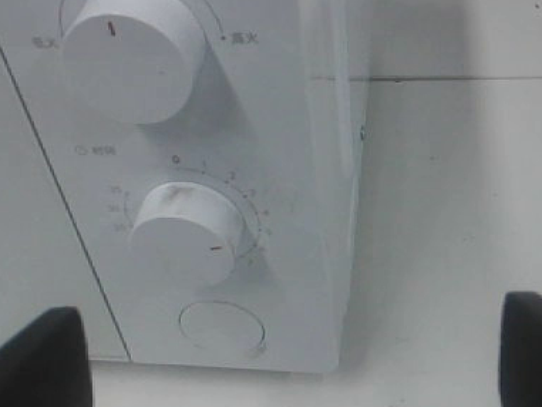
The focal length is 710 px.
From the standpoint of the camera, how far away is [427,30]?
0.54m

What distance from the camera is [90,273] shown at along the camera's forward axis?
27.8 centimetres

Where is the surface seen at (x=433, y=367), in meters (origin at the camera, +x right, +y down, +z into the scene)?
(0.073, 0.074, 0.325)

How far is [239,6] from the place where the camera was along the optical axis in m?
0.19

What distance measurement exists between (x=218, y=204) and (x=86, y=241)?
0.06 meters

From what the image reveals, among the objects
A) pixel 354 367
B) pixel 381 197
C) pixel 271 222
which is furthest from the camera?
pixel 381 197

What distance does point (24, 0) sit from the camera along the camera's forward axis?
0.20 metres

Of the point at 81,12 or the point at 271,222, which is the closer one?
the point at 81,12

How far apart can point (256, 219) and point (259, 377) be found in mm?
107

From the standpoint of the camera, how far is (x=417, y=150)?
17.26 inches

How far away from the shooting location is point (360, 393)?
0.32 metres

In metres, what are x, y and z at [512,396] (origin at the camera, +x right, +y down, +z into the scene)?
(0.038, 0.030, 0.114)

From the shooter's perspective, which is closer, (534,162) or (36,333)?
(36,333)

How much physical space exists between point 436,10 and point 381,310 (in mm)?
302

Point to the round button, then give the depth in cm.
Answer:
(221, 326), 28.6 cm

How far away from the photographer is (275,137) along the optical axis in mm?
218

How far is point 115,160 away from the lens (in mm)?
235

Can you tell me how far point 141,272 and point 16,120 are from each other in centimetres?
6.5
